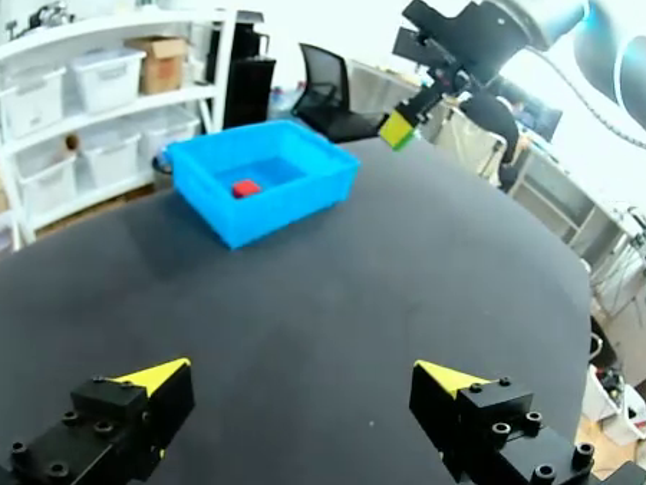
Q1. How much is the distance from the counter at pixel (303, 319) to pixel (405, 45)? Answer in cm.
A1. 343.4

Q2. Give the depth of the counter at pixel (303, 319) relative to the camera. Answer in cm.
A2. 30.4

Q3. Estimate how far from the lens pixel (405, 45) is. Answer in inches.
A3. 107.3

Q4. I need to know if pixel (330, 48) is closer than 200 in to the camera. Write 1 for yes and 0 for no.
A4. 1

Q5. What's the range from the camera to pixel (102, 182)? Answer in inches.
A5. 45.1

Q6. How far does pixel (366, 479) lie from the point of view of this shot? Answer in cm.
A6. 19.5

